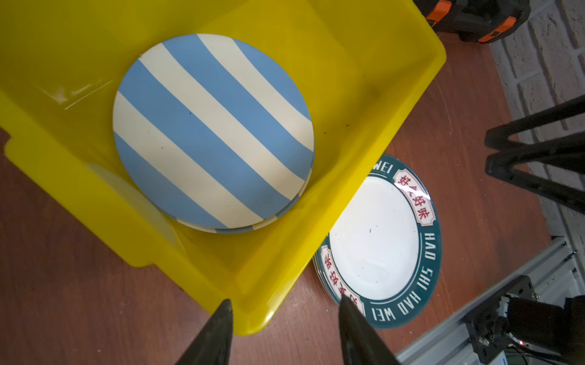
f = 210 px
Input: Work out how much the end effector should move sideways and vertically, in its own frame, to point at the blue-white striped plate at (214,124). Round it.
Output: The in-plane displacement from the gripper axis to the blue-white striped plate at (214,124) amounts to 8 centimetres left and 5 centimetres up.
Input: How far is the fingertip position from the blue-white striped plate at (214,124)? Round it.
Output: About 19 centimetres from the blue-white striped plate at (214,124).
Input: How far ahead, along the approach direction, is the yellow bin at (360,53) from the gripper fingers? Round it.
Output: 31 centimetres.
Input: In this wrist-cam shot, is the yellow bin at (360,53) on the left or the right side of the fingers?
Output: Looks like right.
